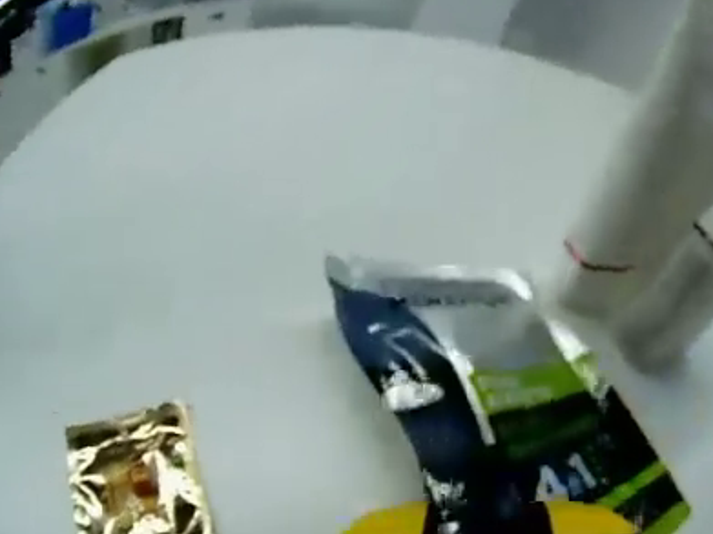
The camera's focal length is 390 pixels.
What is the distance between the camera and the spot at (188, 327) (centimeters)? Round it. Roughly 17 centimeters.
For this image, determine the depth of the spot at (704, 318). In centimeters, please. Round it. Around 12 centimeters.
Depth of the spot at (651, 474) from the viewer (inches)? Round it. About 4 inches.
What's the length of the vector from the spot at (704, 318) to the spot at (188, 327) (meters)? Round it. That's roughly 0.24 meters.
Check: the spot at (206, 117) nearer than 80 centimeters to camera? yes
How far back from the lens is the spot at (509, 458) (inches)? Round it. About 4 inches from the camera.
